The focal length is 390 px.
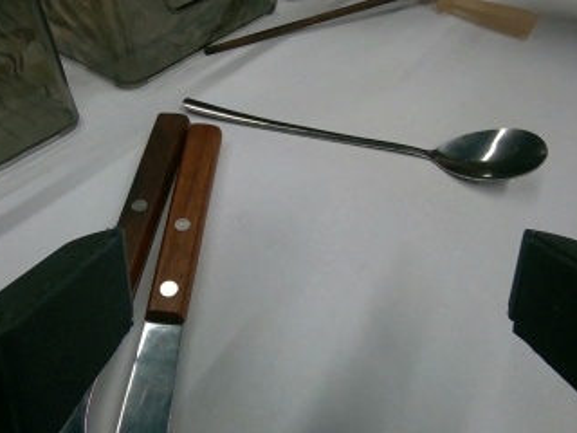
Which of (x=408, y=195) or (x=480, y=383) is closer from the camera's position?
(x=480, y=383)

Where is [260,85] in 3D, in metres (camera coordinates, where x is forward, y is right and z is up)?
(0.233, -0.017, 0.078)

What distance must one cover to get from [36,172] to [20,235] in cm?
3.5

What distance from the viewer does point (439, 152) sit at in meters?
0.207

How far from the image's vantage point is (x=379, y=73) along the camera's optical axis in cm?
25.9

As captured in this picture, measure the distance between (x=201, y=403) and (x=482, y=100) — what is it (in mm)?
243

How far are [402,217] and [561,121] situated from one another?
0.151 metres

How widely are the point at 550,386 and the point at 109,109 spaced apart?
9.04 inches

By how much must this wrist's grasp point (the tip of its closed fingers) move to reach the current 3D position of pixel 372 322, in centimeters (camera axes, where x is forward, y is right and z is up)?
(3.3, 2.3, -3.2)

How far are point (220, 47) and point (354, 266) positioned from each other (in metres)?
0.171

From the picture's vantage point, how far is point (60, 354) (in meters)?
0.062

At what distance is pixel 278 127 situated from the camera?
0.683 ft

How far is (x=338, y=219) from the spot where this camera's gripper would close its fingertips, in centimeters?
6.4

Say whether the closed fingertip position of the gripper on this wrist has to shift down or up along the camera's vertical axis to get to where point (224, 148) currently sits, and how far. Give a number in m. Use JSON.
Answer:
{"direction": "up", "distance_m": 0.041}

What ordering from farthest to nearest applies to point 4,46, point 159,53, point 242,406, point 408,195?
point 159,53 → point 408,195 → point 4,46 → point 242,406

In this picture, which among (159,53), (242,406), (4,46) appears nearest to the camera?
(242,406)

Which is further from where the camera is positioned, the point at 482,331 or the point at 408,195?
the point at 408,195

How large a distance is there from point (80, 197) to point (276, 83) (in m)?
0.130

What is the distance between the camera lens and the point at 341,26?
29.6 cm

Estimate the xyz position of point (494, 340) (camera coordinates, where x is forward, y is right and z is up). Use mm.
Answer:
(148, 78, -47)

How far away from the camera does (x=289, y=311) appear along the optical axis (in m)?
0.145

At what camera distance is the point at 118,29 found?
0.625ft

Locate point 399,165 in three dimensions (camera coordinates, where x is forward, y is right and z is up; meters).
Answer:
(0.204, 0.058, 0.027)

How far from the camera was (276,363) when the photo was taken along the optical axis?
0.132 m

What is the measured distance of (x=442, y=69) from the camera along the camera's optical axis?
0.895 feet

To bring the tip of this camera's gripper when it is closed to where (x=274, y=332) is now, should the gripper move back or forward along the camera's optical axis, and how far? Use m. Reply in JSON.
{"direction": "forward", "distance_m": 0.025}

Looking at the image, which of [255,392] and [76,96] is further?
[76,96]
